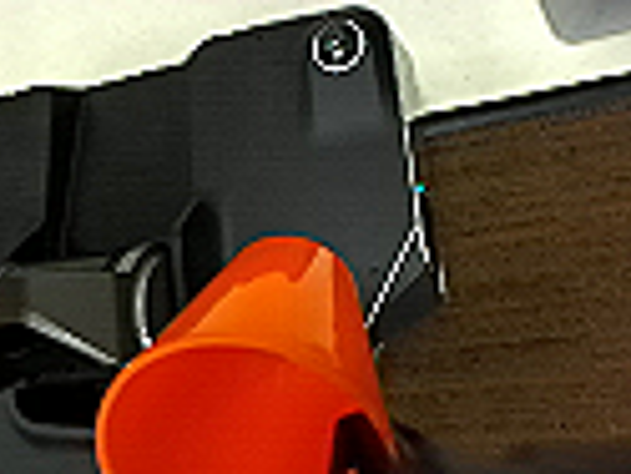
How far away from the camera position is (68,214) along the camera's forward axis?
0.552m

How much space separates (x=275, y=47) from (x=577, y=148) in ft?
1.582

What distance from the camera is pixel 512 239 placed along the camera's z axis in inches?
27.07

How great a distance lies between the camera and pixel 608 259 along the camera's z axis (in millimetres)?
658

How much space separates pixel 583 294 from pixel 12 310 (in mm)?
688

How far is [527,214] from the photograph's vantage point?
688 mm

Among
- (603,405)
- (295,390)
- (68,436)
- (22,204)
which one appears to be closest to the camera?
(295,390)

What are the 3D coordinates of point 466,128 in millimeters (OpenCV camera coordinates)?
(240, -173, 731)

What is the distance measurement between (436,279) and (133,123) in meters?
0.411

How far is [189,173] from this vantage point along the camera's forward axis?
1.701ft

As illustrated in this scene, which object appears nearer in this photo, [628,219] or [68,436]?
[68,436]

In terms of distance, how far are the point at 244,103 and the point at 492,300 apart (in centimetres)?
45.8

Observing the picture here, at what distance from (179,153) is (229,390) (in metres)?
0.422

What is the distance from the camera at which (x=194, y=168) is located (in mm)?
481

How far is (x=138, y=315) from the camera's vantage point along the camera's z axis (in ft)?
1.225

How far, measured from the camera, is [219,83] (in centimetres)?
49.3

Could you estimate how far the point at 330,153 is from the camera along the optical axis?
1.475 ft

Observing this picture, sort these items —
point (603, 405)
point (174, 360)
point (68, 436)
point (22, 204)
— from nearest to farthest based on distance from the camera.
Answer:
point (174, 360), point (68, 436), point (22, 204), point (603, 405)

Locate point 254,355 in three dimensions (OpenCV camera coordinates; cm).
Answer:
(-2.2, 4.4, 16.7)

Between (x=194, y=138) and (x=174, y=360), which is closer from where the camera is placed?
(x=174, y=360)

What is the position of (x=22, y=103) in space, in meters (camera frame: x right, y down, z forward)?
(-0.374, -0.172, 0.571)

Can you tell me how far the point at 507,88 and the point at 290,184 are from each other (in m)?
0.451

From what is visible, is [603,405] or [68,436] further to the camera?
[603,405]
